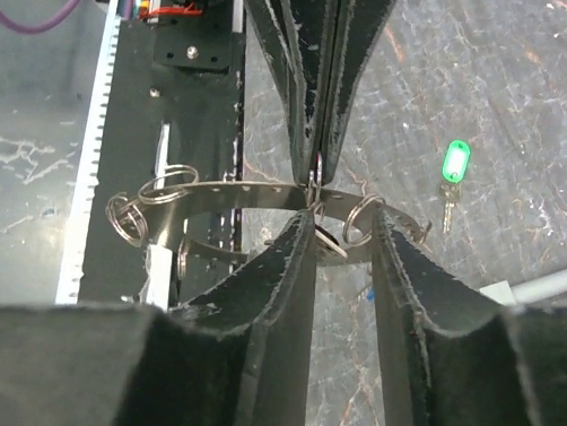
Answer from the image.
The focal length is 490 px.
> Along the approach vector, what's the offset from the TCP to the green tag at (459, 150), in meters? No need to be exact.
0.24 m forward.
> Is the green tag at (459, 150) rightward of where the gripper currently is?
yep
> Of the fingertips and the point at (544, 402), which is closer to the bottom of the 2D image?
The point at (544, 402).
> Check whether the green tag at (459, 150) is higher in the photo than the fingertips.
Yep.
